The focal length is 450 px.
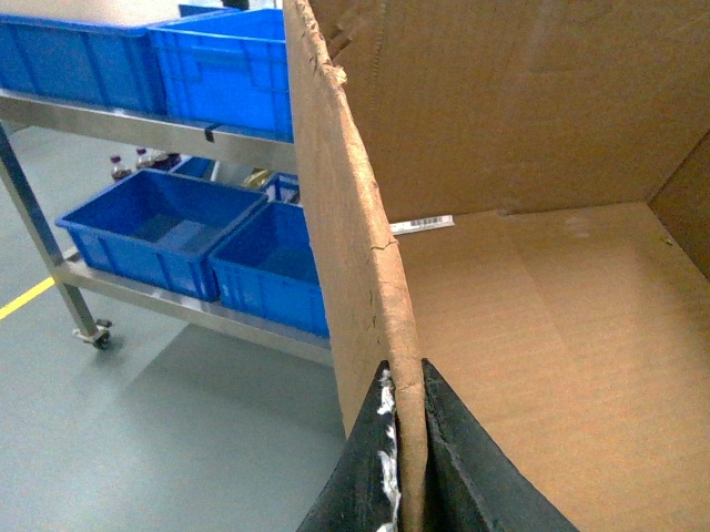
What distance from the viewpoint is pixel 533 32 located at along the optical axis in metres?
0.24

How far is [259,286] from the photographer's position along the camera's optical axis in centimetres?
106.3

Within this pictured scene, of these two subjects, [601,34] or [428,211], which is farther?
[428,211]

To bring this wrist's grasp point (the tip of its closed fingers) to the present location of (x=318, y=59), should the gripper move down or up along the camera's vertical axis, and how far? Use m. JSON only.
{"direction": "up", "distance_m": 0.092}

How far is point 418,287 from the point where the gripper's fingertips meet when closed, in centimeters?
22.7

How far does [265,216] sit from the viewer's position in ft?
4.12

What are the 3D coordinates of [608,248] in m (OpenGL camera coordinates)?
(0.196, 0.021, -0.361)

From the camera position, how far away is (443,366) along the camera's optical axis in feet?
0.95

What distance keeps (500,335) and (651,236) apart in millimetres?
175

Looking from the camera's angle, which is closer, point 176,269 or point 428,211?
point 428,211

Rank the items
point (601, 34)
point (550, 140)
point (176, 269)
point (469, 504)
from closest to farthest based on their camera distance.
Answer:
point (469, 504) → point (601, 34) → point (550, 140) → point (176, 269)

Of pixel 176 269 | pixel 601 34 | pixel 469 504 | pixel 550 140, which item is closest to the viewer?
pixel 469 504

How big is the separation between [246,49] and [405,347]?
809 millimetres

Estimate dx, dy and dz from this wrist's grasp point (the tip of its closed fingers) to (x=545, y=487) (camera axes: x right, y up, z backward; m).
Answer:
(0.092, -0.097, -0.150)

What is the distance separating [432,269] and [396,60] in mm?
150

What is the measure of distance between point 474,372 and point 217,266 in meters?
0.90

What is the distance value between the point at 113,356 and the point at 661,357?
160.5cm

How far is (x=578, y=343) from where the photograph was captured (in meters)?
0.31

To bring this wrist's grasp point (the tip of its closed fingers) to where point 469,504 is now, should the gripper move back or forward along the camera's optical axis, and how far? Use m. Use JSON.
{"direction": "back", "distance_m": 0.036}

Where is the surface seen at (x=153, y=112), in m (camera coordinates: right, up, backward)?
(-0.427, 0.327, -0.896)

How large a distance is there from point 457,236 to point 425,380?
282 mm

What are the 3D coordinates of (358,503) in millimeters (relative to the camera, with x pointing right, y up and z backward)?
(-1, -32, -61)

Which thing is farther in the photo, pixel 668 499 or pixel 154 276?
pixel 154 276

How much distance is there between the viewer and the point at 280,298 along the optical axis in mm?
1063

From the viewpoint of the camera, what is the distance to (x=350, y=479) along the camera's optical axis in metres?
0.07

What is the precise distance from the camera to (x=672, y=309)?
1.082ft

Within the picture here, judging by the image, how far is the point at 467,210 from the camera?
0.36 m
